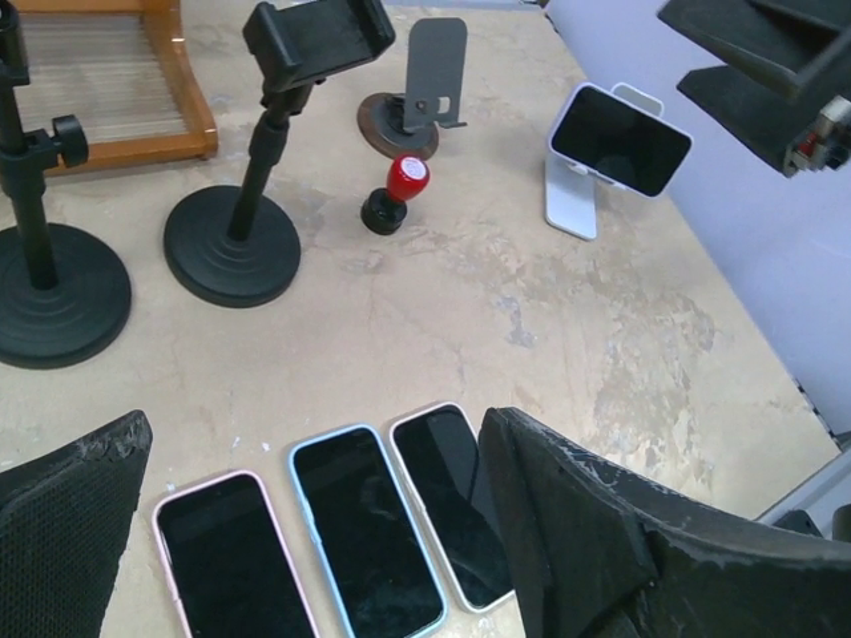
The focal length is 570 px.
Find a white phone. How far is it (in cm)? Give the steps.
Position in the image: (432, 437)
Edges: (419, 410), (501, 602)
Span in the image = sqrt((501 - 419)^2 + (602 - 410)^2) = 209 px
Actual span ≈ 15.2 cm
Distance from the camera = focal length * actual span / span in the image = 570 * 15.2 / 209 = 41.5 cm
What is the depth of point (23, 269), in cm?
38.9
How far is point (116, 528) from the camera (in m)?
0.13
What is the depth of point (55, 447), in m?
0.37
